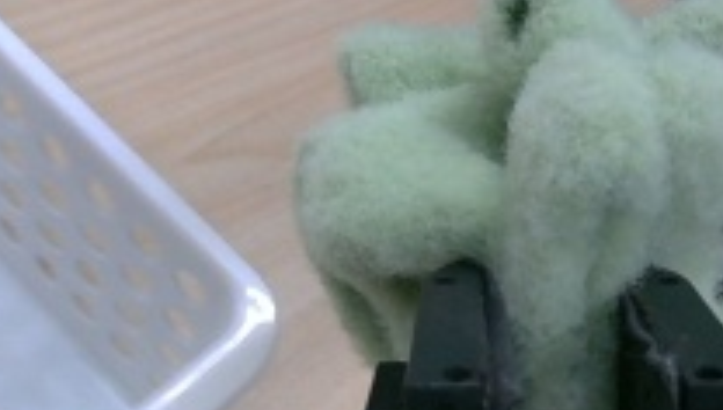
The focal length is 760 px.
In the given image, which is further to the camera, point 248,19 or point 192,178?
point 248,19

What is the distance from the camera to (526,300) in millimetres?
86

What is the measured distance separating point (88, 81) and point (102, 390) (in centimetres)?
12.1

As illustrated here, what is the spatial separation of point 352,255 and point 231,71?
0.765 ft

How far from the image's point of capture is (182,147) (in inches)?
11.31

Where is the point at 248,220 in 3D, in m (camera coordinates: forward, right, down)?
(0.275, -0.038, 0.006)

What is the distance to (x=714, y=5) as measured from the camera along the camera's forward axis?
0.134 m

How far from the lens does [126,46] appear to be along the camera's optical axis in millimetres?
310

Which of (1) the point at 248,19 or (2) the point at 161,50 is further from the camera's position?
(1) the point at 248,19

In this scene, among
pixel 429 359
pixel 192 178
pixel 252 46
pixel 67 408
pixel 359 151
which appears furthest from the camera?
pixel 252 46

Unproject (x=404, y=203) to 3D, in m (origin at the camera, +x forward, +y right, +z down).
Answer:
(0.095, 0.006, 0.000)

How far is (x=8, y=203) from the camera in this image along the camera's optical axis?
213 millimetres

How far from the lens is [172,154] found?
0.284 m

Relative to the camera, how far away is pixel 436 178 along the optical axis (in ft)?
0.312

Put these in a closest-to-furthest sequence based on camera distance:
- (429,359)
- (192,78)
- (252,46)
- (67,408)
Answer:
(429,359) < (67,408) < (192,78) < (252,46)

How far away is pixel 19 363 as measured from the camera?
0.221 meters

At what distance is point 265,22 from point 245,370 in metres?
0.227

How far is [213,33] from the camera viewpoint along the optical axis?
331 millimetres

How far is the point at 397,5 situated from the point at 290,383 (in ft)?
0.710

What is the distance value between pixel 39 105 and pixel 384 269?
0.109m

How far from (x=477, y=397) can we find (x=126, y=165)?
0.388 ft

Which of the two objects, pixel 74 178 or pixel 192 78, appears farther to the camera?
pixel 192 78

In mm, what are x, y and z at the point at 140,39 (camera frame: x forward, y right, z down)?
(315, -83, -63)
